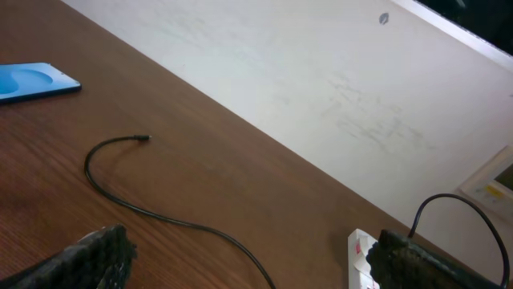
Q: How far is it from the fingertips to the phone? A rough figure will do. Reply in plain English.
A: Distance from the fingertips to the phone: 17 inches.
